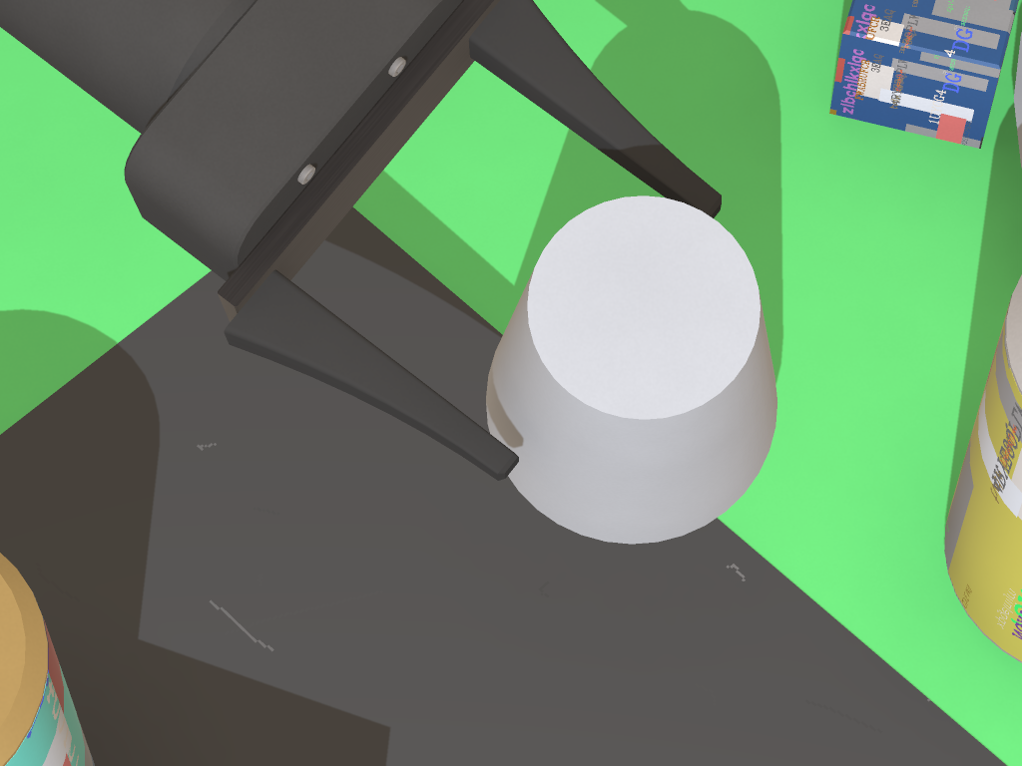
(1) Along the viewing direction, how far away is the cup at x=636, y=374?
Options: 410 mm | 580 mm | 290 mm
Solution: 580 mm
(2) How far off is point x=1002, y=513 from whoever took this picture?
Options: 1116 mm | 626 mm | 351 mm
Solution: 626 mm
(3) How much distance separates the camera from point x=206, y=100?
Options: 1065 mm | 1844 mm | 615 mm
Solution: 615 mm
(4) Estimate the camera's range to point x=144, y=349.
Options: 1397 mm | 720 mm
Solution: 720 mm
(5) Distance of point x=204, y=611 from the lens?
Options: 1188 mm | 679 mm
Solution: 679 mm
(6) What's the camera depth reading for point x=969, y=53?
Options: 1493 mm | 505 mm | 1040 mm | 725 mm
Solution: 725 mm
